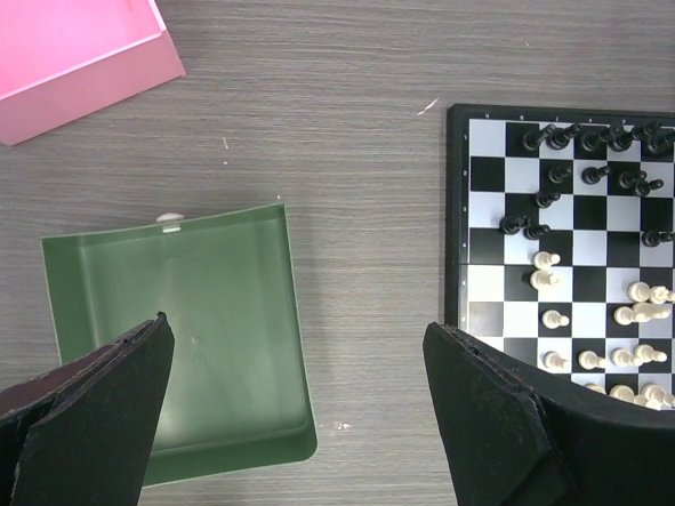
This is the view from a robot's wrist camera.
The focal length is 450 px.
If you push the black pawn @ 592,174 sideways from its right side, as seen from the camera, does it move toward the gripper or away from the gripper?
toward the gripper
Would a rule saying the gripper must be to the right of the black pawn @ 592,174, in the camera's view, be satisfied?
no
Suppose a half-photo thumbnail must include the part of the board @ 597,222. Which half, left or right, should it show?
right
